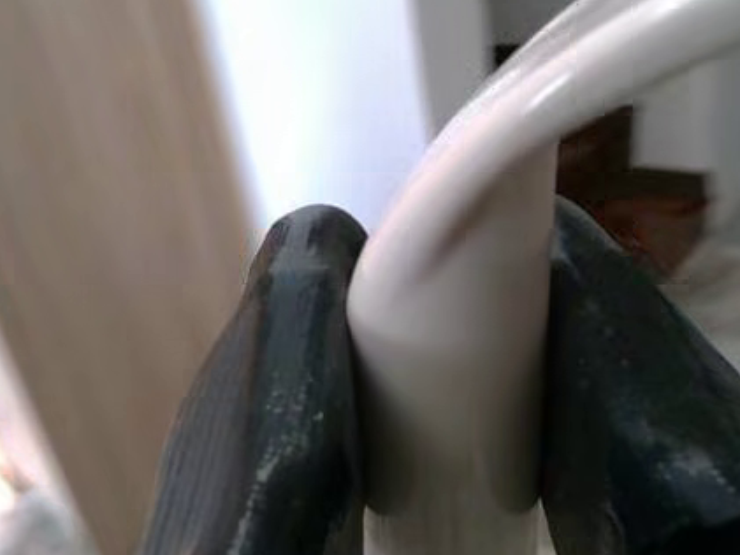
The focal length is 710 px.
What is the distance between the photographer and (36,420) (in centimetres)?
97.9

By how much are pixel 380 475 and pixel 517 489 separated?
0.015 meters

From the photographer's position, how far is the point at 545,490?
0.252 ft

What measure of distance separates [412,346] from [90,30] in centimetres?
100.4

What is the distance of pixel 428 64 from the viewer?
32.37 inches

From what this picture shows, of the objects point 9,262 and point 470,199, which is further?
point 9,262

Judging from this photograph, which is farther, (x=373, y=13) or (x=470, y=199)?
(x=373, y=13)

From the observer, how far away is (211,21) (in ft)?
3.373

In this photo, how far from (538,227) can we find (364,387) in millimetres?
22

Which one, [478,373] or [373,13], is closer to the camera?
[478,373]

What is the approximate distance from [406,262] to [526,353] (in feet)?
0.051

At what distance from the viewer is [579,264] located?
0.230ft

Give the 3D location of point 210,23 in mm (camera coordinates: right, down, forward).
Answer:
(-237, -375, 1034)

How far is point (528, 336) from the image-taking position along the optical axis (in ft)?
0.220

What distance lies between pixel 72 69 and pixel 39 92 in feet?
0.179

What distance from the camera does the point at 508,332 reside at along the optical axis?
0.065m

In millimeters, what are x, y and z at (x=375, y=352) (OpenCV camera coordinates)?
(0, 7, 67)

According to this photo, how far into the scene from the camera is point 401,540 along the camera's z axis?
7.9 centimetres

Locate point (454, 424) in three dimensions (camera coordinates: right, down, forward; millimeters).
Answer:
(8, 14, 69)

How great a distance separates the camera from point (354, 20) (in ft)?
2.809
